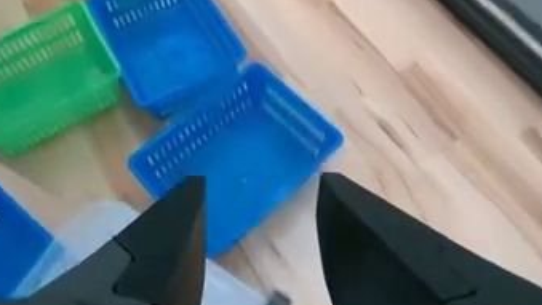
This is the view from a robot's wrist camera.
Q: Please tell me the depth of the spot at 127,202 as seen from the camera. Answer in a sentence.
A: It's 48.0cm away.
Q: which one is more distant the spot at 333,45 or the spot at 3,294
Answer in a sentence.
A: The spot at 333,45 is more distant.
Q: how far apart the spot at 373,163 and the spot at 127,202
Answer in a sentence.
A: I'd say 23.3cm.
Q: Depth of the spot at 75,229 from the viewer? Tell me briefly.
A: 33.6cm, roughly.
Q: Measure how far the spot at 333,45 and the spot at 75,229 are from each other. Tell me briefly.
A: Around 34.2cm, point to point.
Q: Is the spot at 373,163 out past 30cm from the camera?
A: Yes.
